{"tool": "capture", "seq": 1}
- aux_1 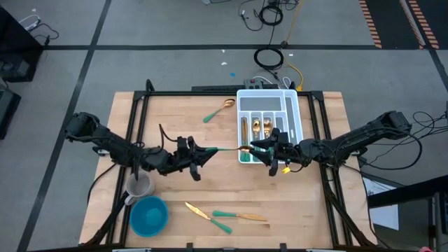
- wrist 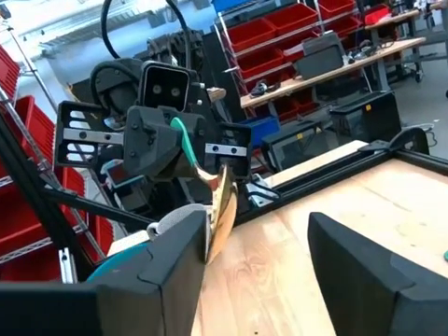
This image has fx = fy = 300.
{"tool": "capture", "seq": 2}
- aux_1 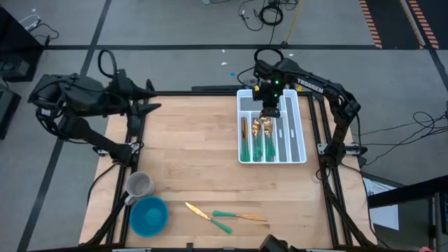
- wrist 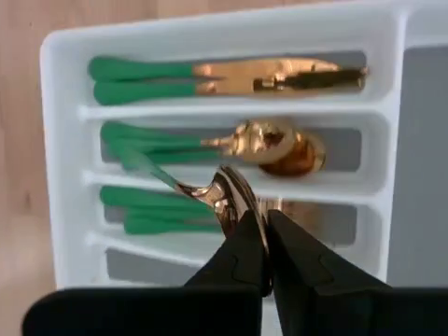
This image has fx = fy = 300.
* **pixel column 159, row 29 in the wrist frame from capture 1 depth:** 4.43 meters.
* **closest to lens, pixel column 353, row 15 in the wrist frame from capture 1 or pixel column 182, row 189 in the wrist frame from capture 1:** Pixel column 182, row 189 in the wrist frame from capture 1.
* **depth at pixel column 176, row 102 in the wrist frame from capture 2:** 0.25 meters.
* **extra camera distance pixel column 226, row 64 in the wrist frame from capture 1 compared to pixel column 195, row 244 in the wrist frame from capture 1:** 3.62 meters.
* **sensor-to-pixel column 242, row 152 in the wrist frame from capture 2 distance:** 0.22 meters.
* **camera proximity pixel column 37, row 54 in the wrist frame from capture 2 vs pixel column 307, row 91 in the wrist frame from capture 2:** Pixel column 307, row 91 in the wrist frame from capture 2.
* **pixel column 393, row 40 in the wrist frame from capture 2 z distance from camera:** 0.18 meters.
